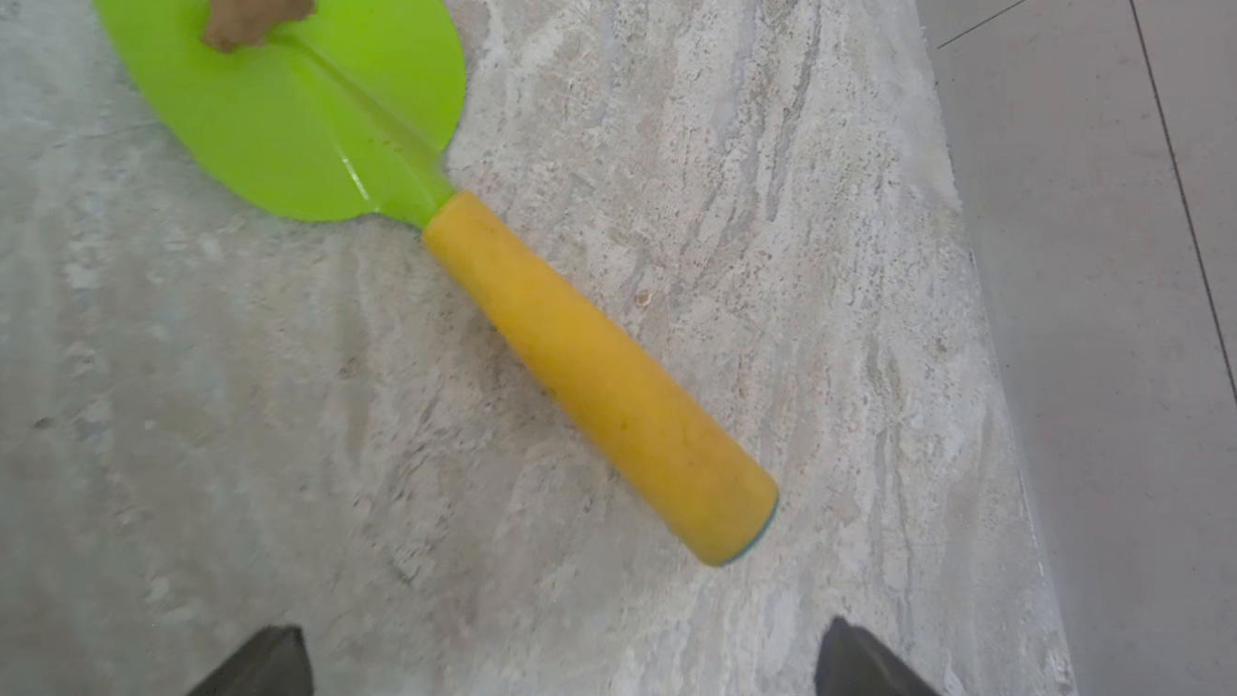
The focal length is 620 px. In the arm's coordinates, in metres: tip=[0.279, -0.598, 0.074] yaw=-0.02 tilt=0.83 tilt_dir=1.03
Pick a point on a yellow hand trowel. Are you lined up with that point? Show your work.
Yellow hand trowel: at (315, 118)
Spot straight below the gripper: (452, 585)
Error right in the picture ~ -0.039 m
Error up in the picture ~ 0.094 m
Picture right, in the arm's axes = (cos(yaw), sin(yaw)) = (cos(-0.02), sin(-0.02)) = (1.000, -0.020)
Picture up, in the arm's axes = (-sin(yaw), cos(yaw)) = (0.020, 1.000)
Move = error right * picture right + error up * picture up = -0.039 * (1.000, -0.020) + 0.094 * (0.020, 1.000) = (-0.037, 0.095) m
Target = tip + move = (0.279, -0.598) + (-0.037, 0.095) = (0.242, -0.503) m
Distance to move = sqrt((-0.037)**2 + 0.095**2) = 0.102 m
Lined up (within 0.02 m)? 0.102 >= 0.02, so no
